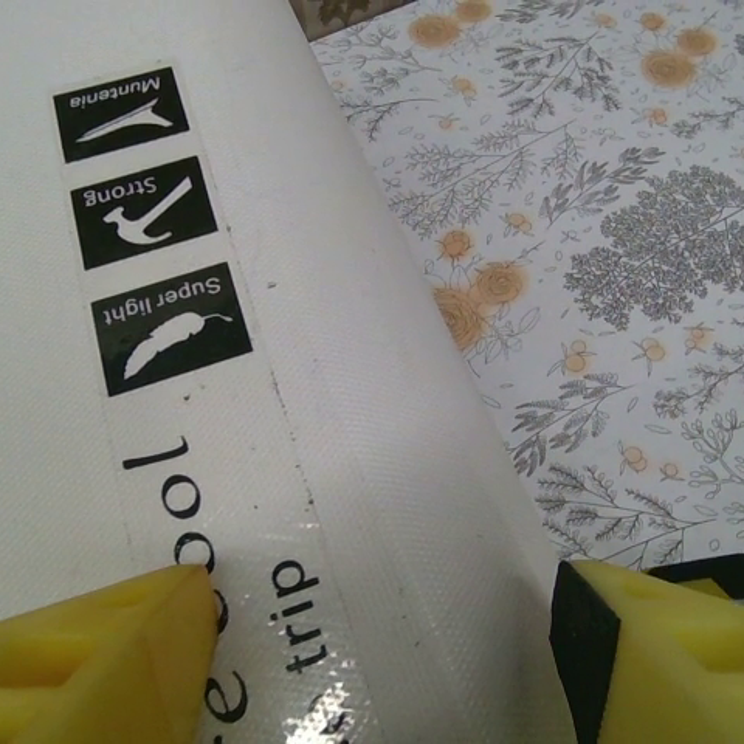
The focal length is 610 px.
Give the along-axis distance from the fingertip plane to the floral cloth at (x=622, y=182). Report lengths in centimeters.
approximately 35.2 centimetres
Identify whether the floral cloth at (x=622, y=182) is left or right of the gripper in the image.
right
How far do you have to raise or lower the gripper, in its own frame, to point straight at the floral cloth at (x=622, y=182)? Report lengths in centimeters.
1.1 centimetres up
